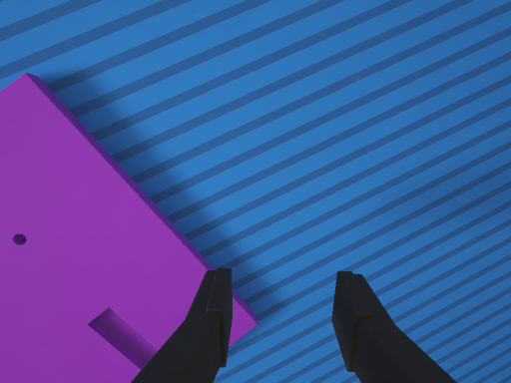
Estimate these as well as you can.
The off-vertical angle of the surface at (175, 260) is 90 deg.
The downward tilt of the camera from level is 74 deg.
